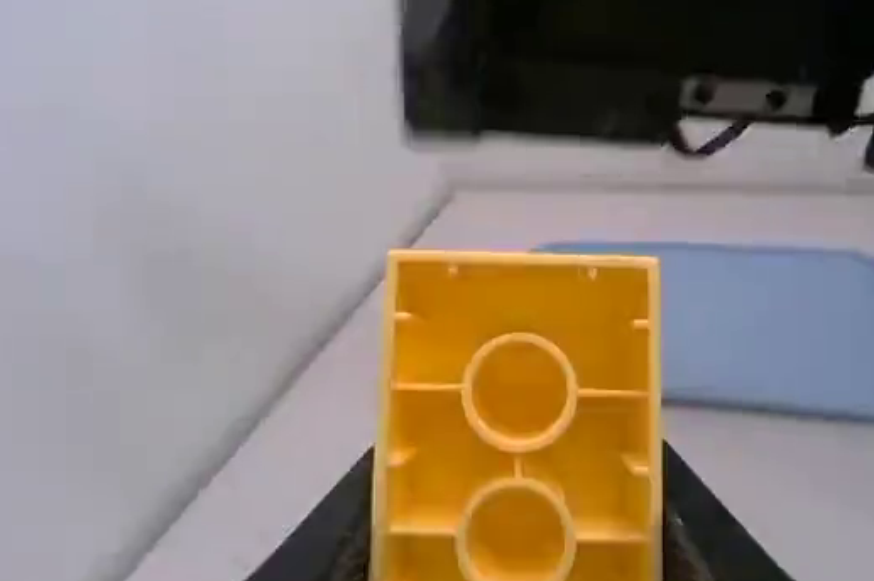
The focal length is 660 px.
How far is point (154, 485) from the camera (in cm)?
49.5
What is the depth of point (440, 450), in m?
0.076
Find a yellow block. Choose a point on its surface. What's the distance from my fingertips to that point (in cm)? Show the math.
Where the fingertips would meet: pixel (516, 473), depth ≈ 9.5 cm
Yellow block: pixel (516, 522), depth ≈ 7.1 cm
Ahead = object depth - fingertip depth = 7.1 - 9.5 = -2.4 cm
Right of the fingertips ≈ 0.0 cm
Down from the fingertips ≈ -0.3 cm
Total distance = √(ahead² + right² + down²) = √((-2.4)² + 0.0² + (-0.3)²) = 2.4 cm
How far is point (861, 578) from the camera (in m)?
0.400
